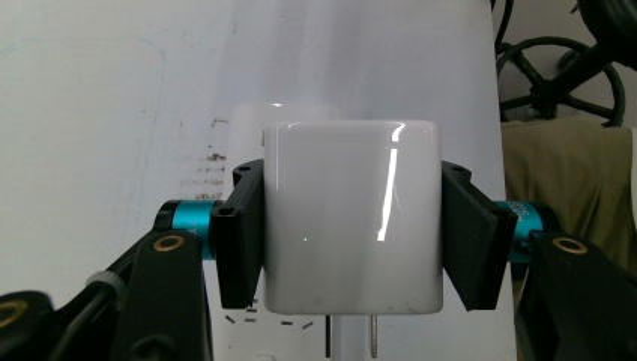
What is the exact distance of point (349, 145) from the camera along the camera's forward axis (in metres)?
0.075

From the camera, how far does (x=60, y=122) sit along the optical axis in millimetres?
298

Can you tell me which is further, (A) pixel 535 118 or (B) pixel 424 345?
(A) pixel 535 118

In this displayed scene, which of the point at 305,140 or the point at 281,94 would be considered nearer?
the point at 305,140

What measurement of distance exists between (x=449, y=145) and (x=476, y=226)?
22.3cm

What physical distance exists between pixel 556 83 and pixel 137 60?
920mm

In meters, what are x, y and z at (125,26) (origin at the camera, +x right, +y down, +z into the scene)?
(-0.190, -0.152, 0.318)

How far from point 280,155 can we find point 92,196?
0.910ft

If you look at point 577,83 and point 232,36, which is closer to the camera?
point 232,36

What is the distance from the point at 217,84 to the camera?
0.973ft

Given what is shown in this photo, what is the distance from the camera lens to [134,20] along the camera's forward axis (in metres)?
0.319

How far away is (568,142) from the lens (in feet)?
1.273

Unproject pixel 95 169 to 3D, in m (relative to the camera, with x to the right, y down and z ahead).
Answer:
(-0.197, -0.010, 0.285)

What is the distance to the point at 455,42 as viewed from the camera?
0.956 ft

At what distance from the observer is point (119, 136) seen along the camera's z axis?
0.956ft

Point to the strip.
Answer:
(248, 131)

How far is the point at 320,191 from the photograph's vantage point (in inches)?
2.92

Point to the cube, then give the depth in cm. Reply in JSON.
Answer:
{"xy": [349, 203], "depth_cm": 7.4}

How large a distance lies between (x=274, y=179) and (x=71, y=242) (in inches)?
11.16
